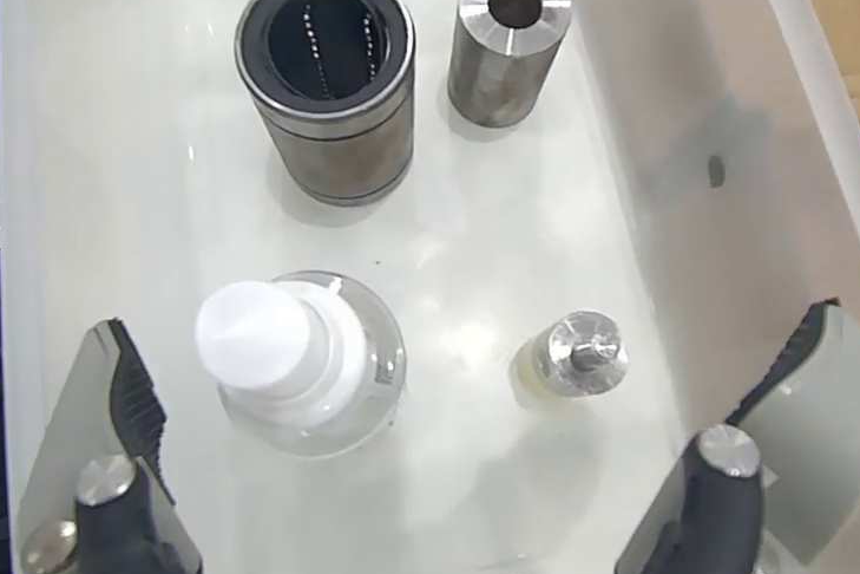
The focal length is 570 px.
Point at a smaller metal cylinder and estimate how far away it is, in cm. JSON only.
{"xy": [511, 6], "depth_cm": 19.3}
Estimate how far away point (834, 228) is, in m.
0.129
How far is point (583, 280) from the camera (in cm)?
22.1
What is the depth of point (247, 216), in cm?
22.3
